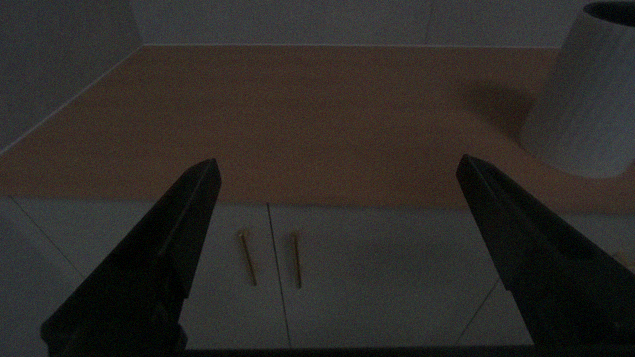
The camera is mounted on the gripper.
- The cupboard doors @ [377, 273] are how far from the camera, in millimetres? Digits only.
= 583
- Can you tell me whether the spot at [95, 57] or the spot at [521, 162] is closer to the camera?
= spot at [521, 162]
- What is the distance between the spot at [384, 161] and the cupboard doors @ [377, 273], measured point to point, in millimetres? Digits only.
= 219
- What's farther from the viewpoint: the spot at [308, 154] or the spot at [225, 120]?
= spot at [225, 120]
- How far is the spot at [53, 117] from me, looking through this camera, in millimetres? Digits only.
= 602
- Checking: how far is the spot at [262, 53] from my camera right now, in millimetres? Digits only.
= 849
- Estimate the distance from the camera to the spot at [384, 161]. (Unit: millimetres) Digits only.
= 486
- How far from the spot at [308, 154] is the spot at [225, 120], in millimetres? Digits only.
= 184
